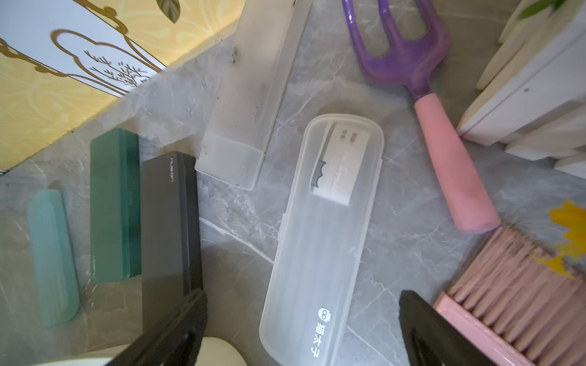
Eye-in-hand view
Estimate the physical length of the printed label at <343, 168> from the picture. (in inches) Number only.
2.7

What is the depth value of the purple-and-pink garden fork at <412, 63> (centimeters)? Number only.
17.9

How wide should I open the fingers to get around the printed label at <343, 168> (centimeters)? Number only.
3.9

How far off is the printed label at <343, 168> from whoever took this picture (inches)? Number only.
7.8

